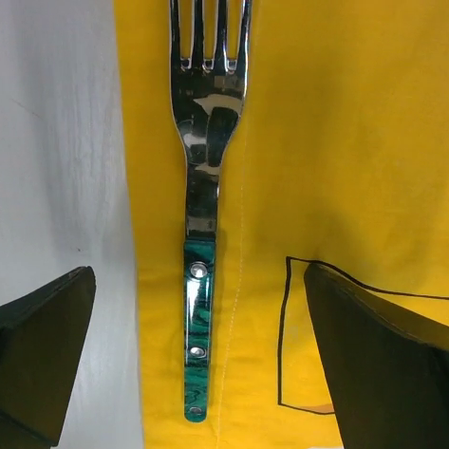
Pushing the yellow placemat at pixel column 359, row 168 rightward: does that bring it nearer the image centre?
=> no
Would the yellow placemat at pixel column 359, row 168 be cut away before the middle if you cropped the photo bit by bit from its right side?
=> yes
